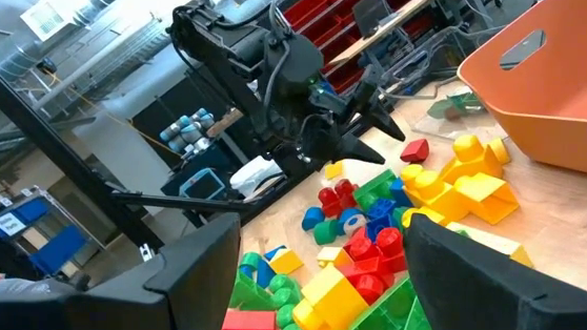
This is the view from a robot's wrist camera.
**whats closer to the camera the point at 472,247 or the point at 456,1**
point at 472,247

**Quick one: depth of the point at 72,49? I need it in meters. Leave out the unit.**
3.76

**Distance from the point at 472,247 to the point at 40,78? I need it in meters. Leave out the unit.**
4.65

**whats closer to the camera the point at 12,23 or the point at 518,287**
point at 518,287

**Need depth of the point at 531,88 from the camera. I need it in meters. Leave out the unit.**
0.37

**how far is the point at 518,287 from the point at 72,49 in real life
I need it in meters. Leave out the unit.**
4.65

